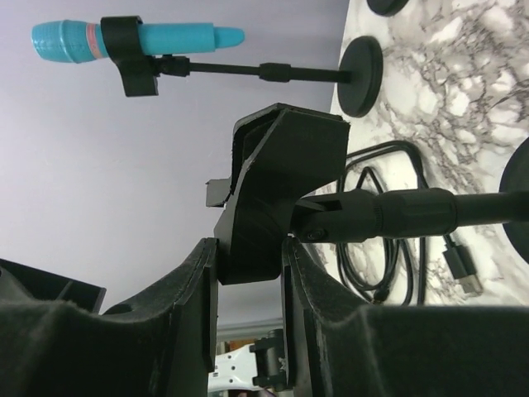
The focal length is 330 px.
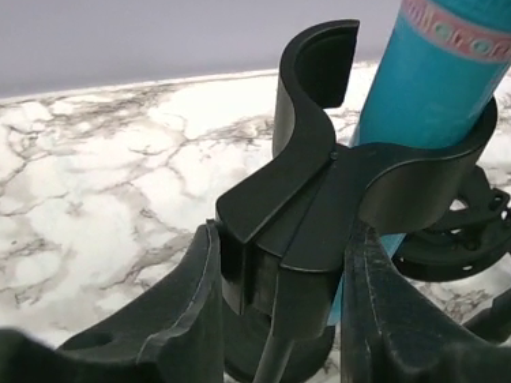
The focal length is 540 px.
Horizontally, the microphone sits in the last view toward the right.
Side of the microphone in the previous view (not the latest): left.
